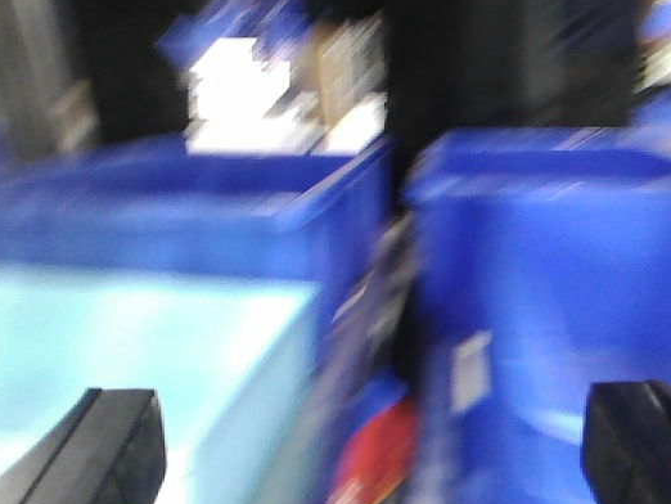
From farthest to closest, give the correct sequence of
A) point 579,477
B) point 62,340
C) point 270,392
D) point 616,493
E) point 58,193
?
point 58,193 → point 62,340 → point 270,392 → point 579,477 → point 616,493

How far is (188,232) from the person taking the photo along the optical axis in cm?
50.3

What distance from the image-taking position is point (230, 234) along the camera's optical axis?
19.57 inches

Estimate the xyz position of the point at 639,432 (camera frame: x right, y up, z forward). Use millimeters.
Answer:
(49, -29, 100)

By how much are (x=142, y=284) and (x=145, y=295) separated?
0.042ft

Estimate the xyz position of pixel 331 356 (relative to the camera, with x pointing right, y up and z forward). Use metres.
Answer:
(-0.004, -0.093, 0.566)

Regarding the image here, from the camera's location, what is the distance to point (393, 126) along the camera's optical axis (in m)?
1.023

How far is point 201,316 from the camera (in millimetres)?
503

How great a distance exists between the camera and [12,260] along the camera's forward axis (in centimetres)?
56.1

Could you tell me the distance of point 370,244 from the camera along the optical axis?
81.8cm

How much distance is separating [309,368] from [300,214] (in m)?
0.128

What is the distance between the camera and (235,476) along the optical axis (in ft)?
1.154

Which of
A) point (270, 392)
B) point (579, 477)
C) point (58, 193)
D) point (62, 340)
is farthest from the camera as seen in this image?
point (58, 193)

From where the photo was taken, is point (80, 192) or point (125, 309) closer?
point (125, 309)

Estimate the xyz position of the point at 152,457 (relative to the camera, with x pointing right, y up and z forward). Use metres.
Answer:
(-0.033, -0.037, 0.116)

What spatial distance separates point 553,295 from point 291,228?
10.16 inches

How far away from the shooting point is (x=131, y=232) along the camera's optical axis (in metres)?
0.514

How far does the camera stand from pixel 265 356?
0.385m

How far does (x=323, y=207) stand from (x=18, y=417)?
289mm

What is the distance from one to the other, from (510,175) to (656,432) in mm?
779

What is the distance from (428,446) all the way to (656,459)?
38.6 cm

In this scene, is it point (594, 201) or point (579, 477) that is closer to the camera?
point (579, 477)

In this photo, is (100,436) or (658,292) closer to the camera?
(100,436)
